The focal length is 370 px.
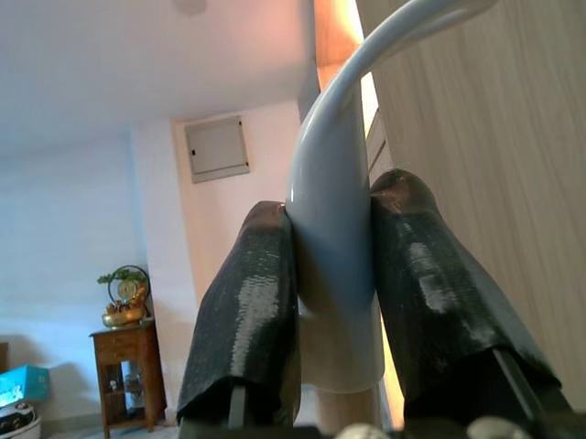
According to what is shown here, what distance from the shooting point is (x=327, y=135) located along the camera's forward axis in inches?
3.04

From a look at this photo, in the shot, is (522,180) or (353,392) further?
(522,180)

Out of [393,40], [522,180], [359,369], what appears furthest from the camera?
[522,180]

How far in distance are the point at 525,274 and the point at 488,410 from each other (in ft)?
2.399

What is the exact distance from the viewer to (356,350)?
0.091 metres

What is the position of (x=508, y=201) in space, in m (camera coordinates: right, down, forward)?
(0.424, -0.022, 0.724)

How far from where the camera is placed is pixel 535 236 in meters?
0.702

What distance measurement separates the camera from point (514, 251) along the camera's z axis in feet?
2.311

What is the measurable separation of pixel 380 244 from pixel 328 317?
0.023m

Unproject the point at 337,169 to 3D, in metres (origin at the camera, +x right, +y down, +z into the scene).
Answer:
(0.009, -0.009, 0.079)

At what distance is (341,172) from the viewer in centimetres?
7.9

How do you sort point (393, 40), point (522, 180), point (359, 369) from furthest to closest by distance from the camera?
point (522, 180)
point (359, 369)
point (393, 40)

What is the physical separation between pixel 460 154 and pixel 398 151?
0.121 meters

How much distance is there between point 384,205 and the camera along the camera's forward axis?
3.22 inches

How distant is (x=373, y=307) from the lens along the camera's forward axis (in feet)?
0.291

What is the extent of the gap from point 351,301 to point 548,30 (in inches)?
36.00

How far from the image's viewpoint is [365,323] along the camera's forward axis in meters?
0.089

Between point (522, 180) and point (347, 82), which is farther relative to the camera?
point (522, 180)

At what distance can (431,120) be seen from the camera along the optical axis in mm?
767

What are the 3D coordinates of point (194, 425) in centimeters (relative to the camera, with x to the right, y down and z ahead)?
(-2.3, 5.0, 8.7)

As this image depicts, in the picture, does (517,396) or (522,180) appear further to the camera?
(522,180)
